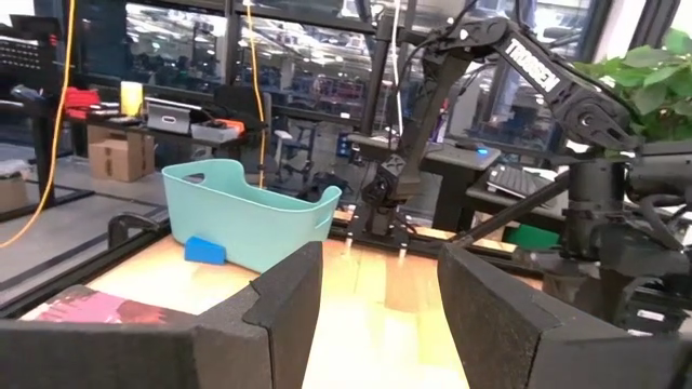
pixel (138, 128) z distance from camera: 72.8 in.
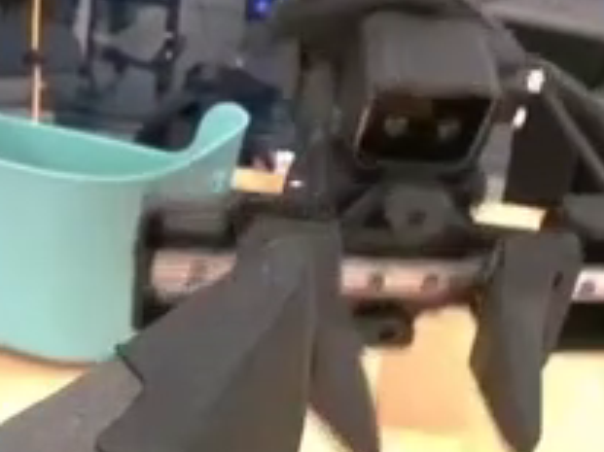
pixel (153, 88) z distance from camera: 136.7 in.
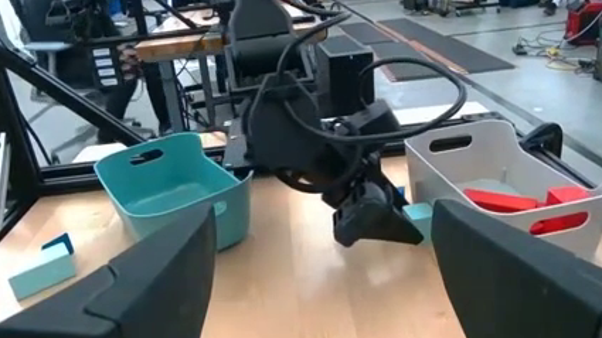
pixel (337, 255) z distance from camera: 19.4 in.
